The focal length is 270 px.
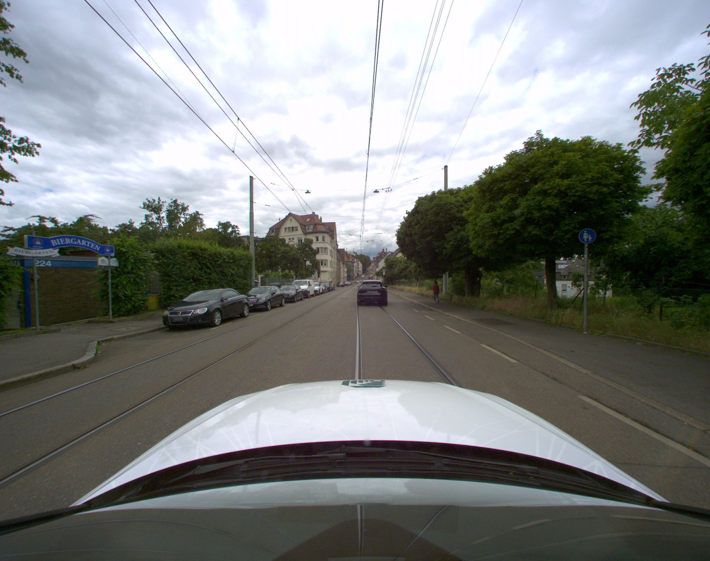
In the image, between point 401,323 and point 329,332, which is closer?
point 329,332

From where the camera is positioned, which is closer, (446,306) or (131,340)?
(131,340)

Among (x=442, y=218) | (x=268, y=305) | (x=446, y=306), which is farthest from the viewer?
(x=446, y=306)

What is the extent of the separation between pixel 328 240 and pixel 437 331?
68.5 metres

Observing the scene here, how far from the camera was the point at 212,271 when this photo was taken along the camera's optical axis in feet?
53.7

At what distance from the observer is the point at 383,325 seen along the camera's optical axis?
939 cm

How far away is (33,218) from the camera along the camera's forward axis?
59.7ft

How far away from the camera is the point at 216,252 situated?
16.8 metres

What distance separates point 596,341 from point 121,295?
15.6 metres

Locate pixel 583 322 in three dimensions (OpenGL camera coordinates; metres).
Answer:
(6.68, -1.28, -7.95)

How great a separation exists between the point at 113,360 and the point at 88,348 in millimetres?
1664

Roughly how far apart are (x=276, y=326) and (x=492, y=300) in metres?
11.2

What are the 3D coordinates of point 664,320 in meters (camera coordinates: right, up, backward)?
(7.51, -1.01, -6.56)

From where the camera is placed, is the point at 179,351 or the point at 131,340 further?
the point at 131,340

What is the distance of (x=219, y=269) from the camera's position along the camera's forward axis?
1705 cm

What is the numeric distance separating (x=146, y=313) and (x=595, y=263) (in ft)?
73.4

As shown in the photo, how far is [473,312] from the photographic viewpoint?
13.0m

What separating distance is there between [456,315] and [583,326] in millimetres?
4911

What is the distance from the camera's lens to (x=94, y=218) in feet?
69.9

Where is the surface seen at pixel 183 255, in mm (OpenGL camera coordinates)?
(-9144, 1212, -13770)

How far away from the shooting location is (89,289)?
11867 millimetres

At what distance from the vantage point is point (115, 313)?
10454mm

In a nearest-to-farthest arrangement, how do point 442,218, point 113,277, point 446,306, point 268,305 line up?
point 113,277 < point 442,218 < point 268,305 < point 446,306
